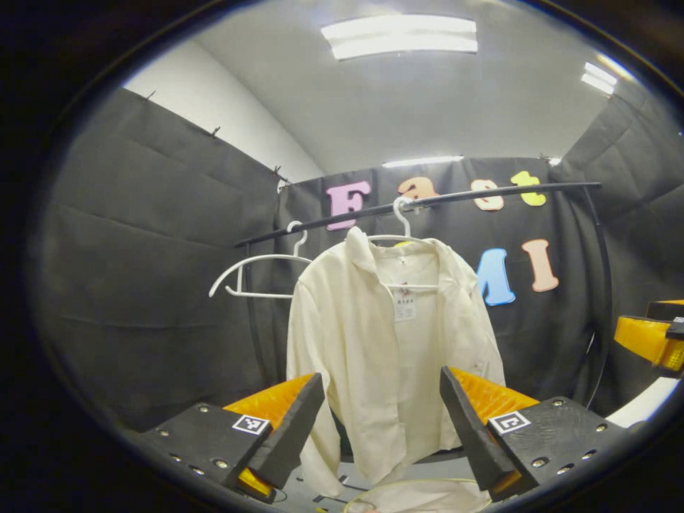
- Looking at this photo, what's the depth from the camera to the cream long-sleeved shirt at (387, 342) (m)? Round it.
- 0.34 m
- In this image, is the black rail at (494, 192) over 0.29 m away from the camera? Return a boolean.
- True
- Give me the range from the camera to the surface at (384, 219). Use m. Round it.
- 1.29 m
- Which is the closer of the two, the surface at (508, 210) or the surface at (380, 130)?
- The surface at (508, 210)
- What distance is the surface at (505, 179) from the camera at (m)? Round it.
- 1.04 m
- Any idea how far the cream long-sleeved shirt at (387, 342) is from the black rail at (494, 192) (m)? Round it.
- 0.41 m
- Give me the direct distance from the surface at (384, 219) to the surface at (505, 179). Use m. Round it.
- 0.82 m
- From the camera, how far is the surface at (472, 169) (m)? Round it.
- 1.20 m
